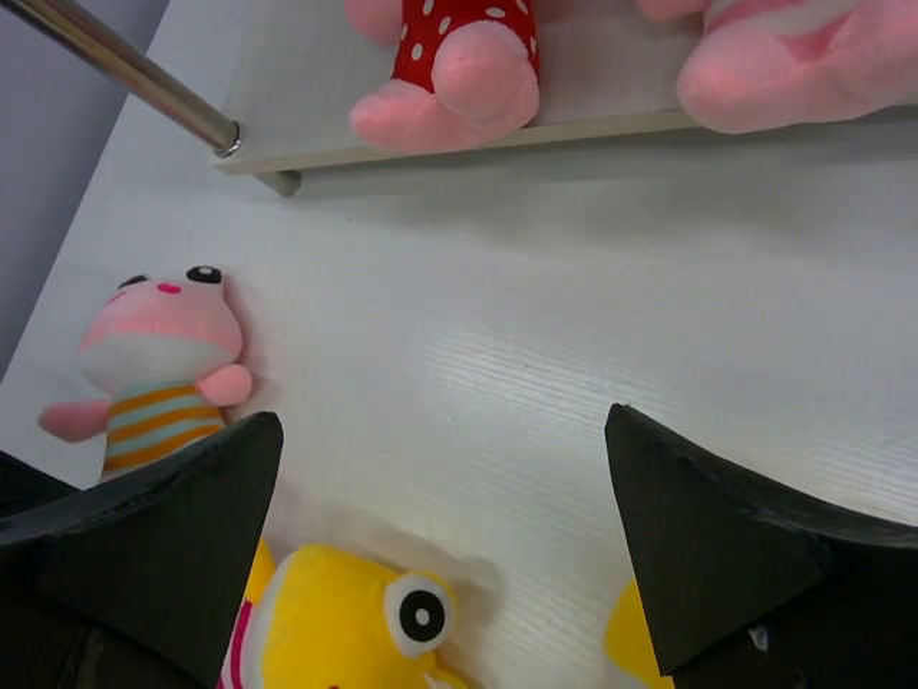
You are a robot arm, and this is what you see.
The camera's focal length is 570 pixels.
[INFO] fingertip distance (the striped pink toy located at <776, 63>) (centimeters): 17
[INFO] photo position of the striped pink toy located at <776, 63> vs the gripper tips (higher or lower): higher
